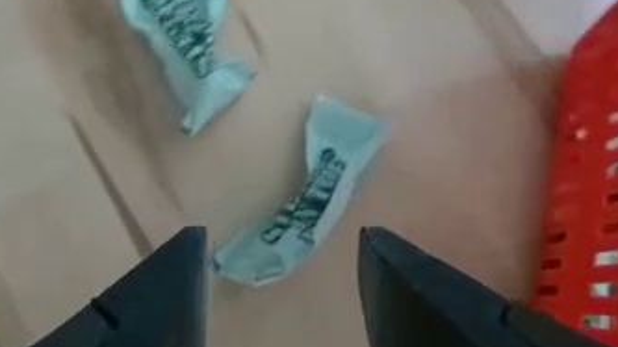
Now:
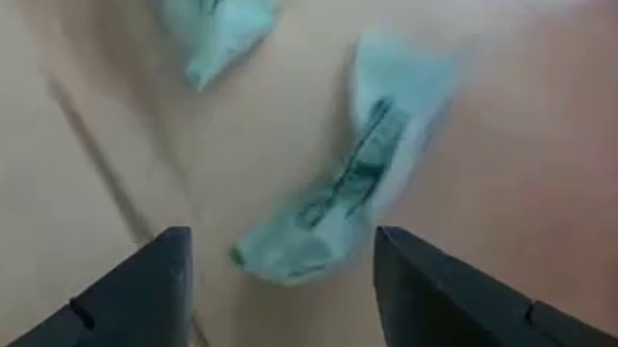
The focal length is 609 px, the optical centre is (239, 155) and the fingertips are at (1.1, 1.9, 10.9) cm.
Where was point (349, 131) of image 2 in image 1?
[302, 173]
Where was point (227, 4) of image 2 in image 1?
[215, 74]
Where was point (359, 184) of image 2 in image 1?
[308, 213]
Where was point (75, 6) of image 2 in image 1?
[94, 66]
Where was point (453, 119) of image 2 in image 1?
[378, 167]
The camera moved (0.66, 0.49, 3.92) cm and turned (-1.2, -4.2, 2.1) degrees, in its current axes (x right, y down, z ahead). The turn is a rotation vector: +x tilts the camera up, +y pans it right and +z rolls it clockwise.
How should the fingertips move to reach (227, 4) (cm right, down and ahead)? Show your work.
Same point in image 1: (215, 74)
Lens distortion: small
Corrected for the turn = (215, 74) rotated by (1.2, 4.2, -2.1) degrees = (256, 61)
Disparity in y = 61 − 4 = 57 px
Pixels from centre = 61 − 155 = -94 px
Depth = (focal length × move down − pixels from centre × move ahead) / disparity = (609 × 0.49 − (-94) × 3.92) / 57 = (298.41 − (-368.48)) / 57 = 666.89 / 57 = 11.7 cm
Right of the camera = (x − centre x) × depth / focal length = (227 − 239) × 11.7 / 609 = -0.2 cm
Down from the camera = (y − centre y) × depth / focal length = (4 − 155) × 11.7 / 609 = -2.9 cm
Offset = (right, down, depth) − fingertips = (-0.2, -2.9, 11.7) − (1.1, 1.9, 10.9) = (-1.3, -4.8, 0.8) cm
If I closed now, would that point be between the fingertips? no
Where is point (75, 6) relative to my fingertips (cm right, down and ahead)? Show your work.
Same point in image 1: (94, 66)
Lens distortion: small
Corrected for the turn = (94, 66) rotated by (1.2, 4.2, -2.1) degrees = (137, 59)
Disparity in x = 137 − 75 = 62 px
Pixels from centre = 137 − 239 = -102 px
Depth = (focal length × move right − pixels from centre × move ahead) / disparity = (609 × 0.66 − (-102) × 3.92) / 62 = (401.94 − (-399.84)) / 62 = 801.78 / 62 = 12.9 cm
Right of the camera = (x − centre x) × depth / focal length = (75 − 239) × 12.9 / 609 = -3.5 cm
Down from the camera = (y − centre y) × depth / focal length = (6 − 155) × 12.9 / 609 = -3.2 cm
Offset = (right, down, depth) − fingertips = (-3.5, -3.2, 12.9) − (1.1, 1.9, 10.9) = (-4.6, -5.1, 2.0) cm
If I closed now, would that point be between the fingertips? no
